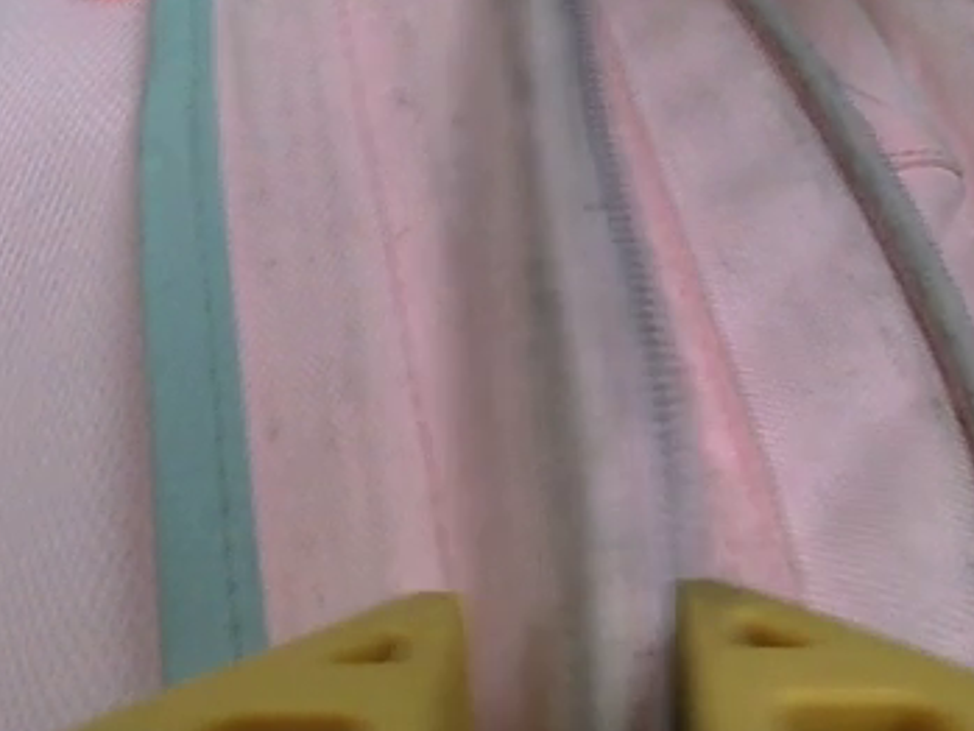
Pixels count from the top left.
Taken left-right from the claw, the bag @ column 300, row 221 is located 3.2 cm to the left.
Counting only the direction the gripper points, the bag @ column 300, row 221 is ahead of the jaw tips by 5.1 cm.
